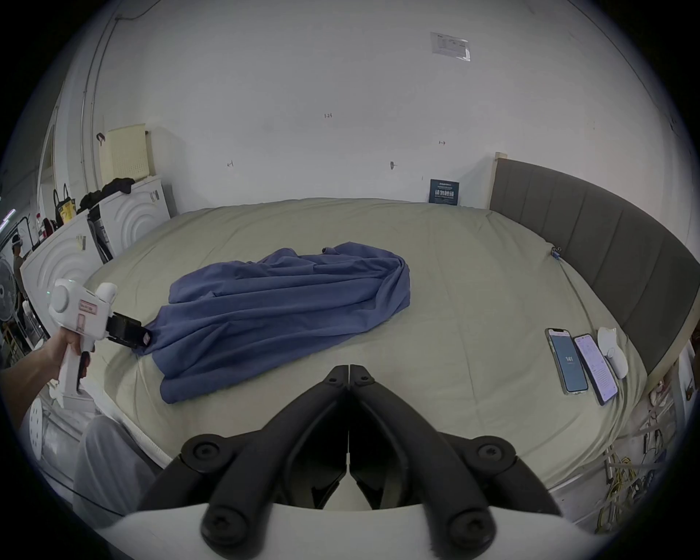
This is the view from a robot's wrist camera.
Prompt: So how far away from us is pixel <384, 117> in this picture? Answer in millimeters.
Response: Pixel <384, 117> sits about 862 mm away.

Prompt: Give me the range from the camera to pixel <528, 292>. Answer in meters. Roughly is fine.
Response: Somewhere near 0.37 m.

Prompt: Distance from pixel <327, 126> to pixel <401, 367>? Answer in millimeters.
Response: That's roughly 1171 mm.

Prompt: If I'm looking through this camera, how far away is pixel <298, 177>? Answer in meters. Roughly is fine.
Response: Somewhere near 1.09 m.

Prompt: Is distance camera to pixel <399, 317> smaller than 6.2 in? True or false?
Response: False.

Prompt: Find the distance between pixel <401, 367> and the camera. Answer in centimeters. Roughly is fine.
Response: Around 27 cm.

